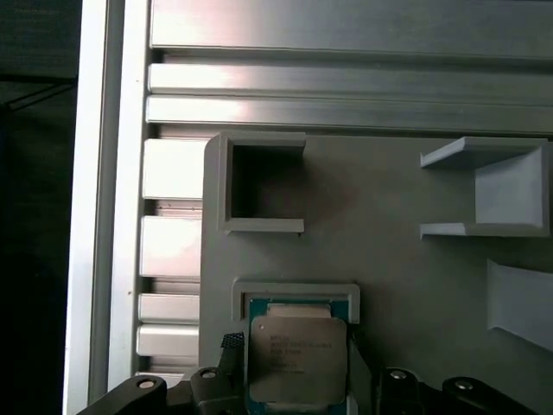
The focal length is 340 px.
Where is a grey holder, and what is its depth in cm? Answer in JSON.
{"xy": [510, 166], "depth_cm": 14.4}
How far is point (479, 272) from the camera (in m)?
0.168
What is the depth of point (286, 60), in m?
0.180
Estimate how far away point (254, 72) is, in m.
0.179
